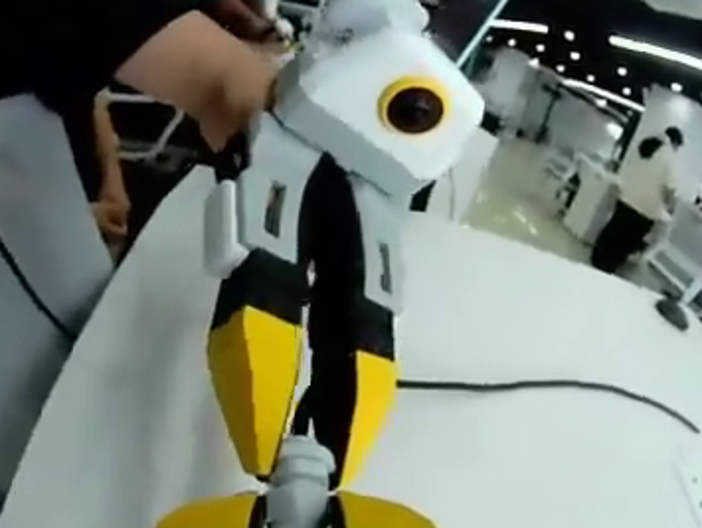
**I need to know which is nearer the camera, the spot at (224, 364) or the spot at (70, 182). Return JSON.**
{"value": "spot at (224, 364)"}

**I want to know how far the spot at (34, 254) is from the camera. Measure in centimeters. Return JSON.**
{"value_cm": 22.9}

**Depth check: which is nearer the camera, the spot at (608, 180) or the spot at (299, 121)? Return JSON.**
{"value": "spot at (299, 121)"}

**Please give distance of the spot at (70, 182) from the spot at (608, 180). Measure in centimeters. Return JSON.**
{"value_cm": 417.7}

